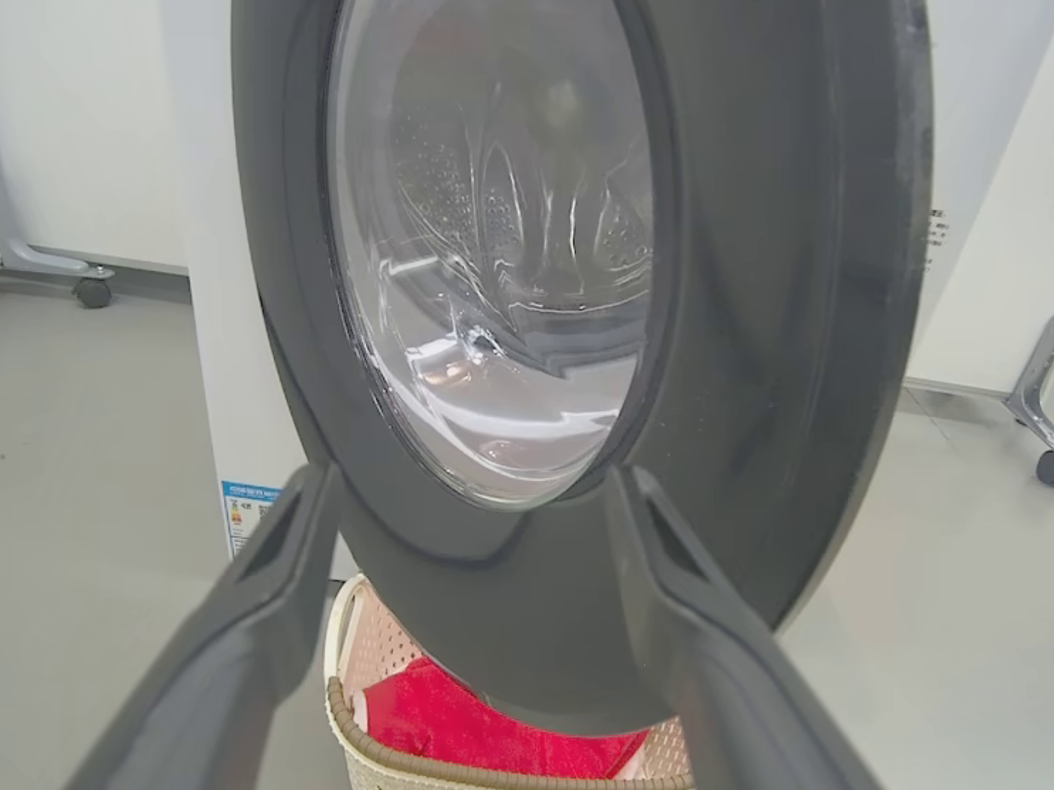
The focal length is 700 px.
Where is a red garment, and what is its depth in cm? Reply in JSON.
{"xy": [431, 721], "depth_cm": 53.5}
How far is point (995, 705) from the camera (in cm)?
69.3
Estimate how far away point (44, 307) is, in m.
1.24
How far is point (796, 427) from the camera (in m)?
0.16
